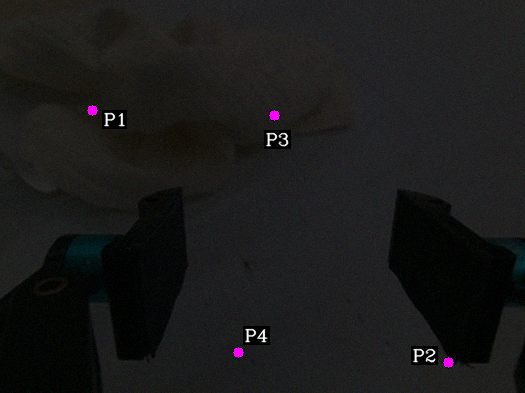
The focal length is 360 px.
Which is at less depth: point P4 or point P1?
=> Point P4.
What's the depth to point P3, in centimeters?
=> 19.1 centimeters.
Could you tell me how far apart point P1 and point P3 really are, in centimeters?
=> 10.2 centimeters.
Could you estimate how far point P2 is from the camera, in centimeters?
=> 16.4 centimeters.
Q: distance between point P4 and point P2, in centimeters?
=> 9.7 centimeters.
